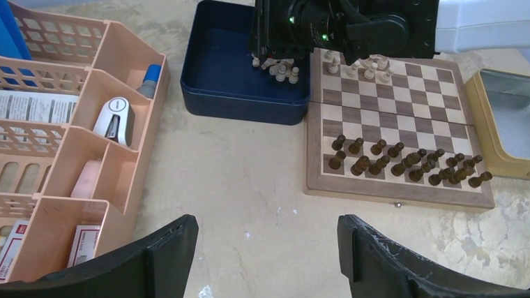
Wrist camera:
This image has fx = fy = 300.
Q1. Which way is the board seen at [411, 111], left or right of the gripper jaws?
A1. right

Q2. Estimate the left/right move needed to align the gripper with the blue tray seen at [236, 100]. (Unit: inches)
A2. left: 2.4

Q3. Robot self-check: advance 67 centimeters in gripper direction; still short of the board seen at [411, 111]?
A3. No

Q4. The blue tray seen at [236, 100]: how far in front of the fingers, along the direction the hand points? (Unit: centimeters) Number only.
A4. 26.8

